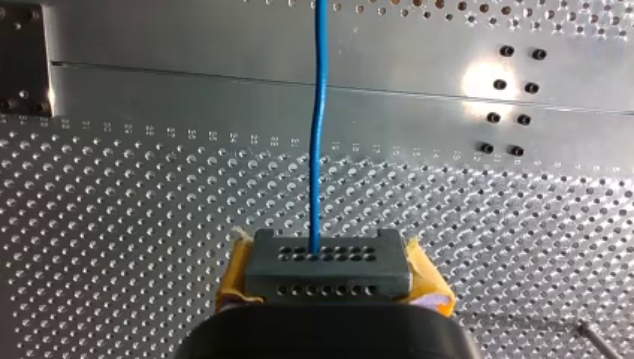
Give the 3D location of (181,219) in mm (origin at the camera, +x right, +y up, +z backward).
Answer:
(-141, -28, -462)

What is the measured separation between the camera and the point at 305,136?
43.7 cm

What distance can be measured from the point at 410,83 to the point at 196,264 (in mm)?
285

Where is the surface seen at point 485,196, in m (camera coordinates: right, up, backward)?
(0.168, -0.005, -0.457)

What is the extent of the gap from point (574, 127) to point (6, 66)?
535 mm

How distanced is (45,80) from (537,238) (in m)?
0.51

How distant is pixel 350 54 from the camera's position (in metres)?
0.41

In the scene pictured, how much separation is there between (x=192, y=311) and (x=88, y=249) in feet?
0.41

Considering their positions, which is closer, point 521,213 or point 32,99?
point 32,99

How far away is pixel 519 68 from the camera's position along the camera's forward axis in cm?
41.8

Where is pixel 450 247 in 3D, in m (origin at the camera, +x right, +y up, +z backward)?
(0.139, -0.058, -0.475)

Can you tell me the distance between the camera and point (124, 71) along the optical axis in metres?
0.42

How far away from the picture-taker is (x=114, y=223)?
0.46 metres

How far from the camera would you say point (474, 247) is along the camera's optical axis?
0.47 m

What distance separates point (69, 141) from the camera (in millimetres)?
437

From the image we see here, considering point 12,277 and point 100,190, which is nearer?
point 100,190

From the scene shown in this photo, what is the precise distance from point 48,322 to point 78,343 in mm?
40

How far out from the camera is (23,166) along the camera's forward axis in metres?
0.44

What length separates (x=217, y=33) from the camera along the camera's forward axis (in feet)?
1.34

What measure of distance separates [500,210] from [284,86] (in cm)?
25.0
